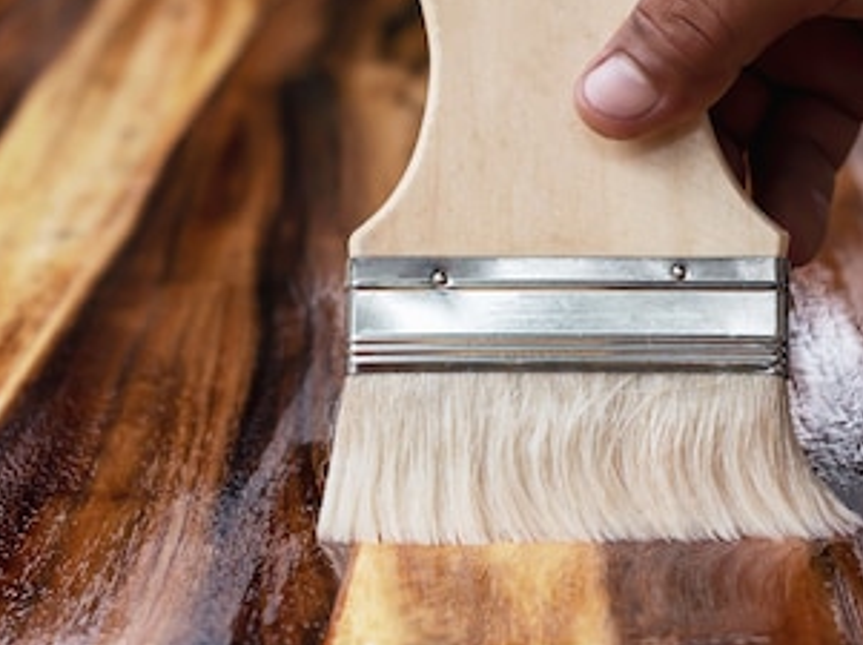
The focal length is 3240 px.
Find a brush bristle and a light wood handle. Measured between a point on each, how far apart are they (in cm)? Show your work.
Brush bristle: at (569, 460), depth ≈ 72.8 cm
Light wood handle: at (528, 84), depth ≈ 76.1 cm
Gap across the image ≈ 8.7 cm
Depth gap = 76.1 - 72.8 = 3.3 cm
Straight-line distance = √(gap across the image² + depth gap²) = √(8.7² + 3.3²) = 9.3 cm
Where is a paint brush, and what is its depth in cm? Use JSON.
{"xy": [563, 279], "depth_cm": 74.3}
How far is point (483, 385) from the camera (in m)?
0.742
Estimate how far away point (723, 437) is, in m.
0.729
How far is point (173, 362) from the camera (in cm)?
82.4
